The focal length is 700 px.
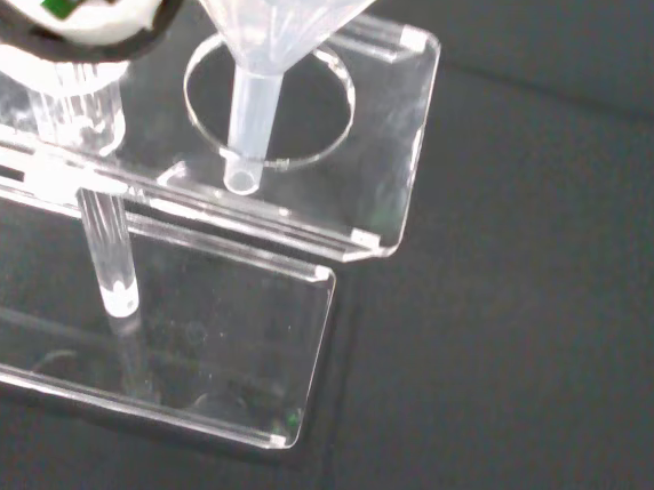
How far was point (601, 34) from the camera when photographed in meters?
0.516

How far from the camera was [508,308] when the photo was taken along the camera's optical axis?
1.283 feet

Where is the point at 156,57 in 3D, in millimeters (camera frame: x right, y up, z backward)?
(-46, 51, -191)

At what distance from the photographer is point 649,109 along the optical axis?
0.489 meters

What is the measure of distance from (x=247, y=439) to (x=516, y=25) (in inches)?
13.75

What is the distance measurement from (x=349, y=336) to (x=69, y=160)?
0.214 m

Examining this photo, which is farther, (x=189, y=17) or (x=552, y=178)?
(x=552, y=178)

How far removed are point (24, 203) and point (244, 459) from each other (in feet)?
0.566

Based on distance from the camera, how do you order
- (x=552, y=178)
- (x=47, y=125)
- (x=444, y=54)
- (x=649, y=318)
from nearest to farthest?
(x=47, y=125), (x=649, y=318), (x=552, y=178), (x=444, y=54)

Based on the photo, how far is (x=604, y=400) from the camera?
0.376 metres

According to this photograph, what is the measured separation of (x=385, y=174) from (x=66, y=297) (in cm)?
21.7

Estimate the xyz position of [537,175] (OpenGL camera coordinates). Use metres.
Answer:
(0.133, 0.044, -0.441)

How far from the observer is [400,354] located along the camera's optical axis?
366 mm

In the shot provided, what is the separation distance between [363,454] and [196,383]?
0.087m

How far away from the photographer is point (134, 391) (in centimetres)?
33.1

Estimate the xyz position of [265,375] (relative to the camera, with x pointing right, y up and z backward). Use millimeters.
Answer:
(-30, -65, -346)

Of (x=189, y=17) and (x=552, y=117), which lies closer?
(x=189, y=17)

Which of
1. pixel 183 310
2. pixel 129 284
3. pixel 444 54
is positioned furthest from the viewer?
pixel 444 54

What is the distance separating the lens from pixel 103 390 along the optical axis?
32.9 cm

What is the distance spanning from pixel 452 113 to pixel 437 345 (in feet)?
0.531

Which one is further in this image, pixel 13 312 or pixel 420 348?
pixel 420 348

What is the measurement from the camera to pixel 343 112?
0.193 m

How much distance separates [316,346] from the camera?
0.358m
